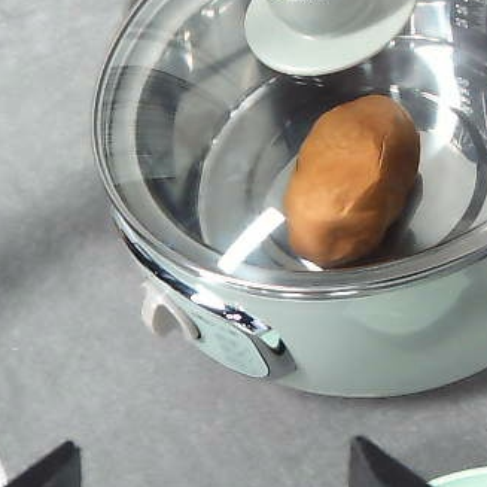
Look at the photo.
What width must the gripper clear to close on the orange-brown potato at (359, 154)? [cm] 5.9 cm
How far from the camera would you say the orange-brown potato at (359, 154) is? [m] 0.318 m
